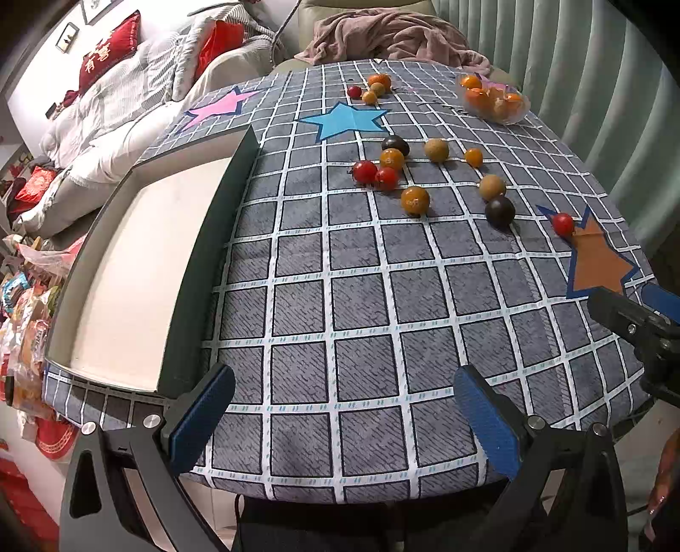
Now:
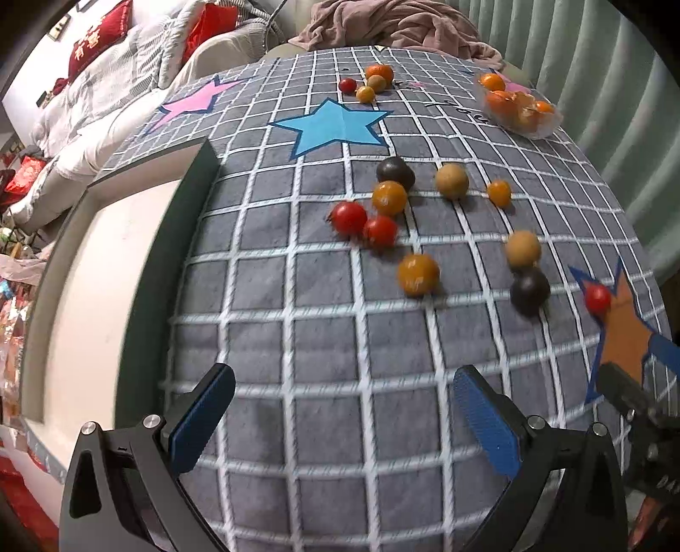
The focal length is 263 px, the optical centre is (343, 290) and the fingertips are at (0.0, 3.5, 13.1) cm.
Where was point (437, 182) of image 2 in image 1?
[426, 151]
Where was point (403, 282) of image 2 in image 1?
[404, 204]
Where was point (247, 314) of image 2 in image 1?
[293, 231]
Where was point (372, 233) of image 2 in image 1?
[381, 177]
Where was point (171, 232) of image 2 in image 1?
[228, 186]
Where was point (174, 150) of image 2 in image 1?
[220, 135]
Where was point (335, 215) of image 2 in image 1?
[354, 169]
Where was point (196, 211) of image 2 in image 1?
[244, 176]
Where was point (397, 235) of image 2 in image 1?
[399, 182]
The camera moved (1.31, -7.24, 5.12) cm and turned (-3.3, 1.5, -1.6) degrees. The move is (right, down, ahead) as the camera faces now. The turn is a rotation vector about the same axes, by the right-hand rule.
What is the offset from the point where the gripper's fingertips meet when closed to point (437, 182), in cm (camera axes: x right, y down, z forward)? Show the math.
Same point in image 1: (426, 151)
Lens distortion: too large to triangulate
Depth ~ 16.9 cm
Right of the camera ~ 6.8 cm
Down from the camera ~ -7.8 cm
Offset = (right, down, depth) - fingertips = (6.8, -7.8, 16.9) - (0.0, 3.5, 13.1) = (6.8, -11.3, 3.8) cm
Would the fingertips close on that exact spot? no
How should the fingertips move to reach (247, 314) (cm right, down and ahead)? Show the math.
Same point in image 1: (293, 231)
Lens distortion: small
Corrected for the turn = (293, 231) rotated by (3.3, -1.5, 1.6) degrees = (287, 213)
Parallax in y = 213 - 314 = -101 px
Pixels from centre = 213 - 290 = -77 px
Depth = (focal length * move down - pixels from centre * move ahead) / parallax = (263 * (-7.24) - (-77) * 5.12) / (-101) = (-1904.12 - (-394.24)) / (-101) = -1509.88 / (-101) = 14.9 cm
Right of the camera ~ -5.7 cm
Down from the camera ~ 1.5 cm
Offset = (right, down, depth) - fingertips = (-5.7, 1.5, 14.9) - (0.0, 3.5, 13.1) = (-5.7, -2.0, 1.8) cm
Would the fingertips close on that exact spot? no
